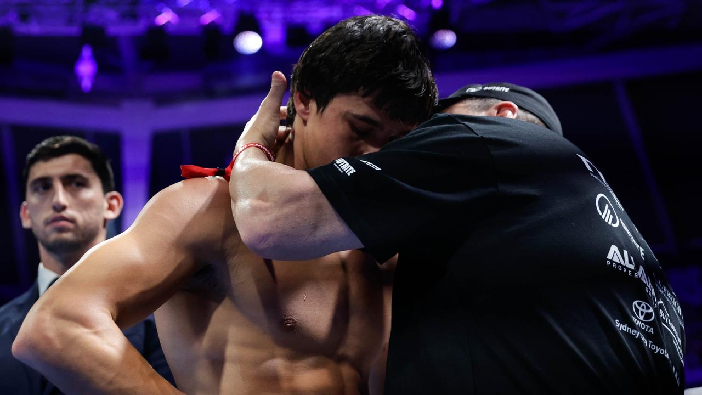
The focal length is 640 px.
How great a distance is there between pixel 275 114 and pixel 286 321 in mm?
496

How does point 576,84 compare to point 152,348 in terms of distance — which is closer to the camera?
point 152,348

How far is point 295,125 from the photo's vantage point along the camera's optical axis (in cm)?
167

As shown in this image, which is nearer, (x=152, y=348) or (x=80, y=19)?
(x=152, y=348)

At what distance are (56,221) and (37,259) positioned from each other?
4132 mm

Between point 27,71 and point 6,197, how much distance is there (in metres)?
1.42

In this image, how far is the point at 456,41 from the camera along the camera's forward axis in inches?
260

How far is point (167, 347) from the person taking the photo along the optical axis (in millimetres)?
1471

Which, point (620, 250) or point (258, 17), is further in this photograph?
point (258, 17)

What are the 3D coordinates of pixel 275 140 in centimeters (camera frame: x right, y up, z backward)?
(-19, 14, -158)

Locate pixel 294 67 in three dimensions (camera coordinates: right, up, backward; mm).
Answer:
(-157, 359, -1776)

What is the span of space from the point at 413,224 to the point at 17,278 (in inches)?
259

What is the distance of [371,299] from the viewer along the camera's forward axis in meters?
1.57

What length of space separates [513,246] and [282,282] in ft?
1.70

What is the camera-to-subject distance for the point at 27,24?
232 inches

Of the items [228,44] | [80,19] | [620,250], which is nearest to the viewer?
[620,250]

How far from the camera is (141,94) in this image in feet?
23.2

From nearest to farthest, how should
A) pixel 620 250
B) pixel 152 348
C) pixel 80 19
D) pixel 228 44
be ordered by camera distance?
pixel 620 250 → pixel 152 348 → pixel 80 19 → pixel 228 44

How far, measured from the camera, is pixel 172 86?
715 cm

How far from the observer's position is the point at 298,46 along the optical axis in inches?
256

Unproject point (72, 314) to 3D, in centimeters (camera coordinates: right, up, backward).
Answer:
(-52, -22, -120)

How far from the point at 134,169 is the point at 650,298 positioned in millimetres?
6116

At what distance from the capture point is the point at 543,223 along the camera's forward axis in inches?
50.5
